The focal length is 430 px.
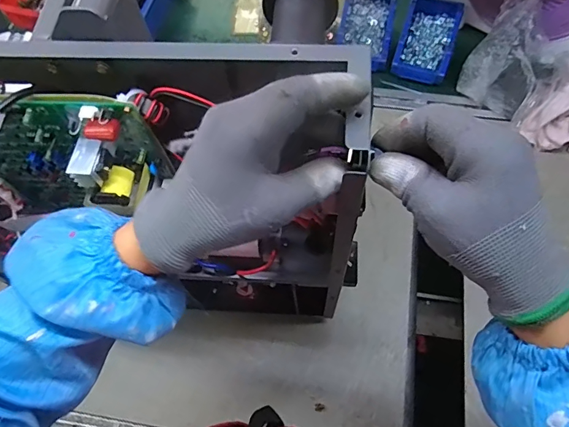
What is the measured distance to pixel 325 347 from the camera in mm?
648

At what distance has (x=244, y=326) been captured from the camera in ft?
2.153

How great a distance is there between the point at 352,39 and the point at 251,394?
678mm

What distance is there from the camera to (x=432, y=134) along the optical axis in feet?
0.793

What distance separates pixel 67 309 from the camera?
25.5cm

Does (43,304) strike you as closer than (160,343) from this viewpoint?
Yes

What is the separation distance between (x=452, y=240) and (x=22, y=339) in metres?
0.259

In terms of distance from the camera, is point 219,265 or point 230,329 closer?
point 219,265

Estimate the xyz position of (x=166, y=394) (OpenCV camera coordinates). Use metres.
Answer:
(-0.172, 0.265, 0.632)

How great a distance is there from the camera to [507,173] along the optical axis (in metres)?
0.220

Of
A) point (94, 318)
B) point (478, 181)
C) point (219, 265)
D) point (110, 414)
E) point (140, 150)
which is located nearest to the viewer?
point (478, 181)

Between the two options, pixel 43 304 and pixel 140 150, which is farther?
pixel 140 150

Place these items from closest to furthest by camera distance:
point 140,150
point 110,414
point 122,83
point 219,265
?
point 122,83, point 140,150, point 219,265, point 110,414

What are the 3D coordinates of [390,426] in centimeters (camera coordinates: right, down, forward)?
(14.7, 29.5, 59.5)

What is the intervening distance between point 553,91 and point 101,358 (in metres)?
0.814

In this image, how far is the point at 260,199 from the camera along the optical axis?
0.801 ft

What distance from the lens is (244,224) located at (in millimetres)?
246

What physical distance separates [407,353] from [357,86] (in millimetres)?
512

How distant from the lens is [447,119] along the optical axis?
9.34 inches

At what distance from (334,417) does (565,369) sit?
429 millimetres

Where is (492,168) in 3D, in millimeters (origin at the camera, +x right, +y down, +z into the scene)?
(108, -23, 222)

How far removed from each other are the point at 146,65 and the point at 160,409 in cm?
50.3

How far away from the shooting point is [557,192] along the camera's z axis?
782 mm
